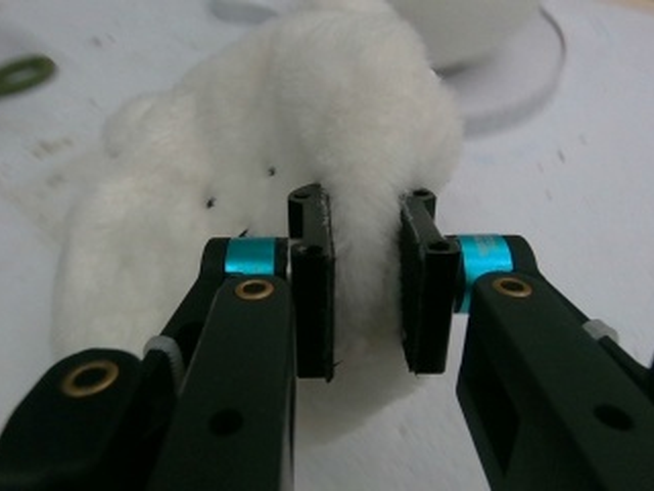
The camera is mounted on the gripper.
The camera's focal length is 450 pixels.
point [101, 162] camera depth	0.234 m
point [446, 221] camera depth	0.200 m
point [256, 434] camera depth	0.048 m
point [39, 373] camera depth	0.163 m
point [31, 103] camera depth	0.272 m
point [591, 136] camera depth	0.233 m
